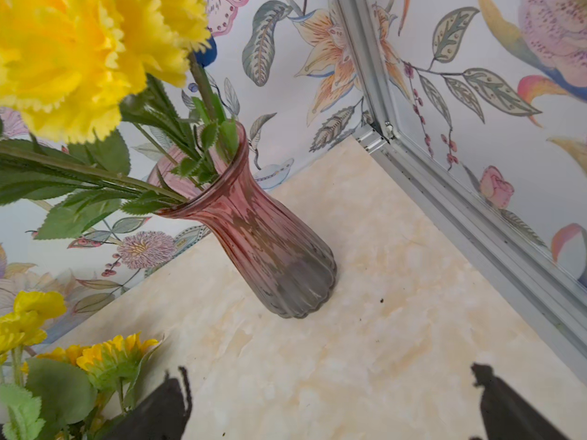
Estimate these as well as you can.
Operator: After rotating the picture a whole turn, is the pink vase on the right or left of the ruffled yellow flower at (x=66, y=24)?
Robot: right
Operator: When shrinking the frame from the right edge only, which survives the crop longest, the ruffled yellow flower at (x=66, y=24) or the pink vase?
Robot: the ruffled yellow flower
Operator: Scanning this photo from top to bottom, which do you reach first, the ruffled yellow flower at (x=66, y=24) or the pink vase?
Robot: the ruffled yellow flower
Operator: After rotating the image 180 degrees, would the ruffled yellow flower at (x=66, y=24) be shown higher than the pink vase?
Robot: no
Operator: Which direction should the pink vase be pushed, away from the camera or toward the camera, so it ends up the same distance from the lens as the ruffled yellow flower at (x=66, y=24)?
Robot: toward the camera
